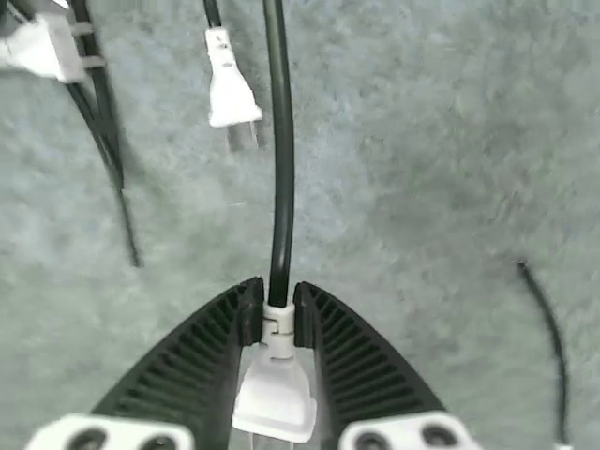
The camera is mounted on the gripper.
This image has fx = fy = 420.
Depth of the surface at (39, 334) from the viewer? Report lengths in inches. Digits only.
8.5
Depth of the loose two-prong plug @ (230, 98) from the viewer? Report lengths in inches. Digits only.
7.6
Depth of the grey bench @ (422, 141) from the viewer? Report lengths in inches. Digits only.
8.6
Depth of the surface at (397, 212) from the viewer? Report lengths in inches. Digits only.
8.9
